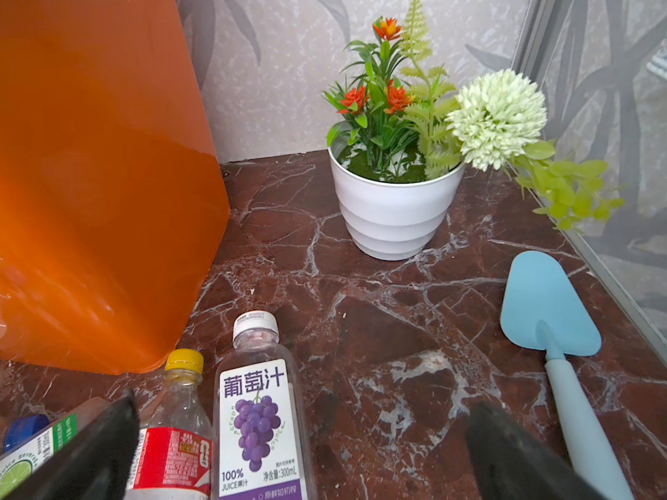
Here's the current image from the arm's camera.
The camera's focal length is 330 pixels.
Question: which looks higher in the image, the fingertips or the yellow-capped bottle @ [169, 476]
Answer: the fingertips

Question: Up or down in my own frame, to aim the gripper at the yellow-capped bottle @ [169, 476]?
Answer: down

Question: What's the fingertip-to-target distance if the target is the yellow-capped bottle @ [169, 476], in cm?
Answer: 17.2

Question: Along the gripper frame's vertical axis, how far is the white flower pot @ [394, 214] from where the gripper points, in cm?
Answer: down: 3.9

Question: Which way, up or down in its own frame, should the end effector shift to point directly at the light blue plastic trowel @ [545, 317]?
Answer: down

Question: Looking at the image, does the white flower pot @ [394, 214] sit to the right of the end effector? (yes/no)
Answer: yes

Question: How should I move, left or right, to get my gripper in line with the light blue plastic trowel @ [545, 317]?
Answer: right

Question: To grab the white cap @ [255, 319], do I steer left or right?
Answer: left

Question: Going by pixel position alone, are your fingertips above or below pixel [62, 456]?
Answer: above

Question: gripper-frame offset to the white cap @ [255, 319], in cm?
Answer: left: 3.4; down: 11.3; forward: 16.4

